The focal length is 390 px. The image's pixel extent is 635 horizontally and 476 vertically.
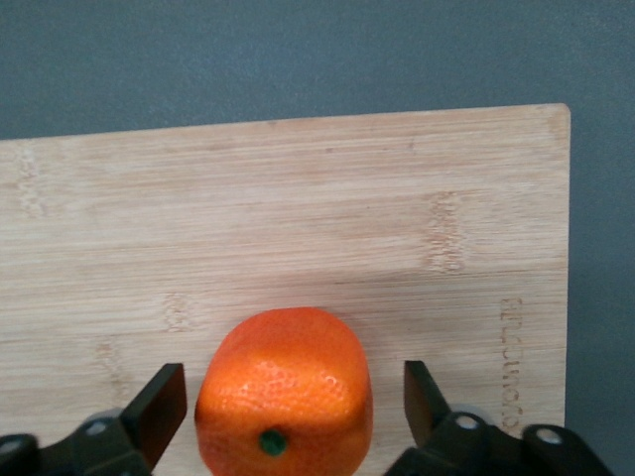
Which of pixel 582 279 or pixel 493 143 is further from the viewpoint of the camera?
pixel 582 279

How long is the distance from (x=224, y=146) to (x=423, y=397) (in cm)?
12.6

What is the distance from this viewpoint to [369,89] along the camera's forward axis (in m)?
0.176

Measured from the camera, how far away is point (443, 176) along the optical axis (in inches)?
6.59

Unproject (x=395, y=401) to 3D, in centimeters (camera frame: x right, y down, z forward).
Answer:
(3.5, 7.5, 18.1)

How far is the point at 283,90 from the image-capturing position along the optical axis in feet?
0.577

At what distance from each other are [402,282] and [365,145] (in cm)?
6.3

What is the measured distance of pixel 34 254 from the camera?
0.574 feet

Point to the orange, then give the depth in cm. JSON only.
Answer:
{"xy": [286, 392], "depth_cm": 12.5}

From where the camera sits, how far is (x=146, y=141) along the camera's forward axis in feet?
0.551

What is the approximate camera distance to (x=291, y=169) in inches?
6.62

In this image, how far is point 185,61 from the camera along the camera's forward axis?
175mm

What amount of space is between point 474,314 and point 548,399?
0.183 ft

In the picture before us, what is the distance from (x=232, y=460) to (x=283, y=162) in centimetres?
11.6

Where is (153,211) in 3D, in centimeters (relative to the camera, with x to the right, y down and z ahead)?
(-7.5, -1.4, 17.1)

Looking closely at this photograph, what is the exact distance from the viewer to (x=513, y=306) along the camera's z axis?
0.572ft
